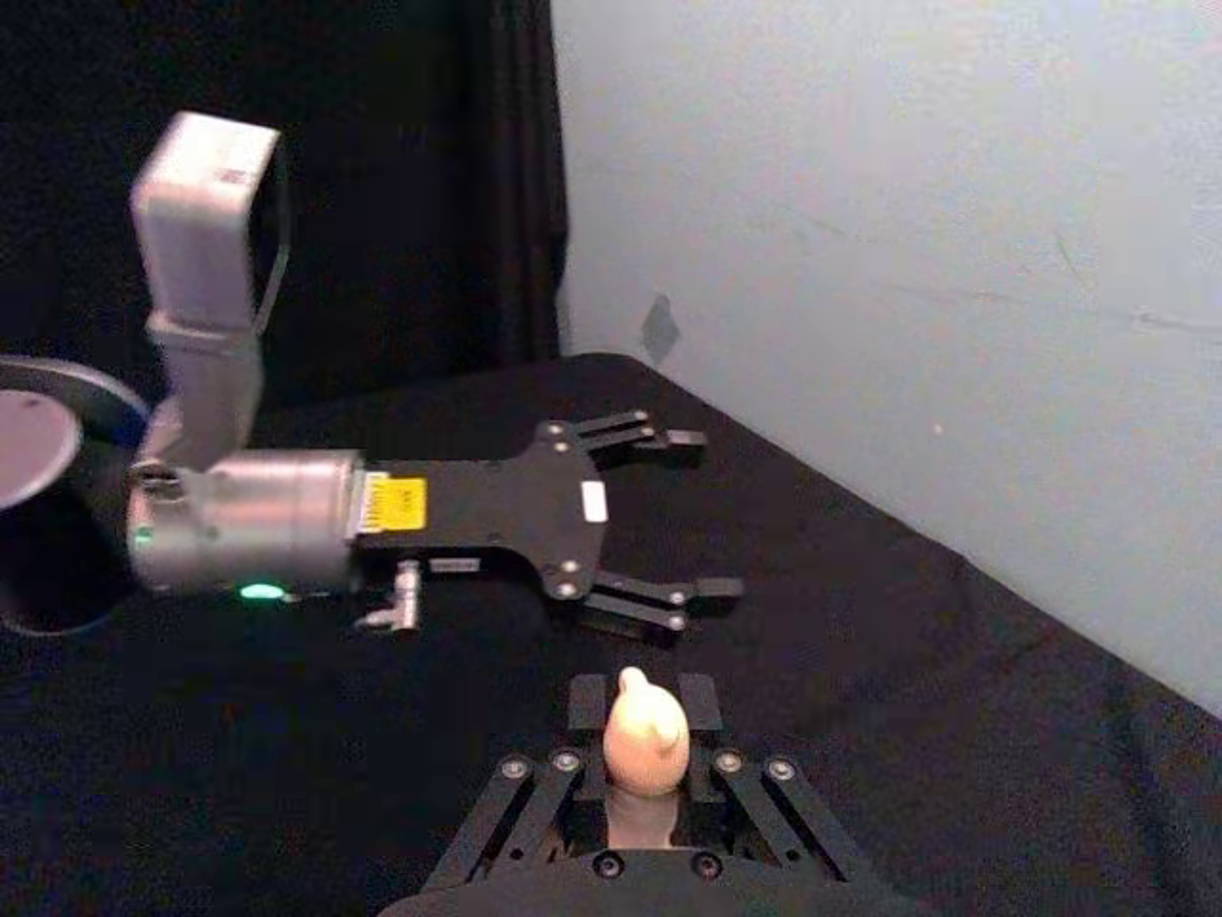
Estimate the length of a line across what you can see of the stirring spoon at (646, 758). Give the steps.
Physical size ≈ 1.6 cm
Edge pixels: (604, 758), (688, 758)
Apparent size = 688 − 604 = 84 px
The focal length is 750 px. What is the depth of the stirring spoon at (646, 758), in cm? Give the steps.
Depth = focal length × physical size / apparent size = 750 × 1.6 / 84 = 14.3 cm
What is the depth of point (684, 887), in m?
0.094
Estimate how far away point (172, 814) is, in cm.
31.6
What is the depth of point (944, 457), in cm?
48.8
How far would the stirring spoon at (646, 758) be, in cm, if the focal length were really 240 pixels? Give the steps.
Depth = focal length × physical size / apparent size = 240 × 1.6 / 84 = 4.6 cm
